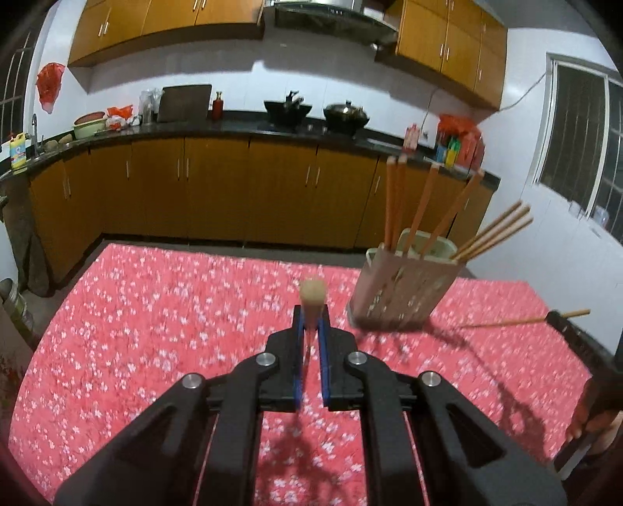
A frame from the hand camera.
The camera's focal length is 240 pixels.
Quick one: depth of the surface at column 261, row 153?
118.9 centimetres, roughly.
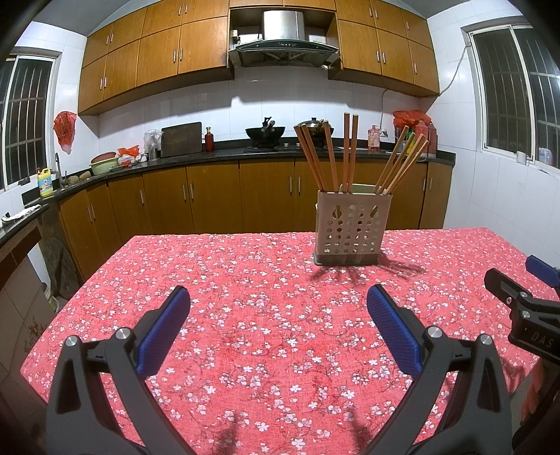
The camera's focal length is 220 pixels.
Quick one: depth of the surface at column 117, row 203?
136.7 centimetres, roughly.
